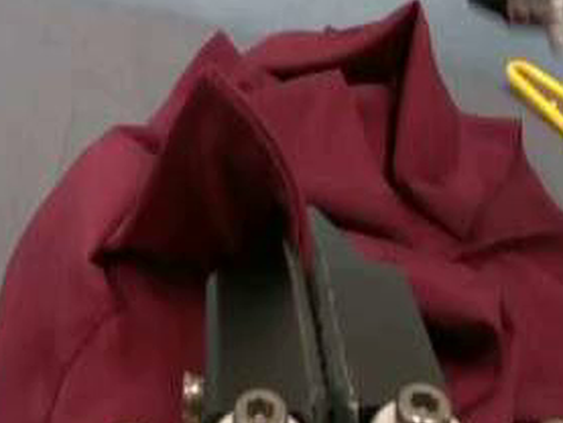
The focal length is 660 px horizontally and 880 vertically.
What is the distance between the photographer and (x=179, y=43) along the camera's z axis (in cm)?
60.7

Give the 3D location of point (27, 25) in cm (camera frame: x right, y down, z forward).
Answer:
(-21.7, -11.8, 55.0)

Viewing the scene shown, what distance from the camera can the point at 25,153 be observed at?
0.432 meters

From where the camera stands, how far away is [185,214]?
15.0 cm

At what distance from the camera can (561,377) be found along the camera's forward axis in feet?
1.424

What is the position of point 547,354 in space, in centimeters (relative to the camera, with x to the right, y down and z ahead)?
(17.2, 7.1, 44.3)

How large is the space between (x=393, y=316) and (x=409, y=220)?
38.2 cm

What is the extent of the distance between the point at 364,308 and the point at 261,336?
0.061 ft

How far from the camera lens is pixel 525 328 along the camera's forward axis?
0.452m

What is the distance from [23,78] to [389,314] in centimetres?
44.5

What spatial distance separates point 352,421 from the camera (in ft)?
0.317

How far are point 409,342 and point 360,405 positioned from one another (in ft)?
0.056

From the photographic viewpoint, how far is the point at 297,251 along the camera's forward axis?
0.130 meters

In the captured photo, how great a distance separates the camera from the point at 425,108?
1.768ft

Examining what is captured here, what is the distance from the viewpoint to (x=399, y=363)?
4.15 inches

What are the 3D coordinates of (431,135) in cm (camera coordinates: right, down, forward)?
(11.7, -4.4, 53.7)
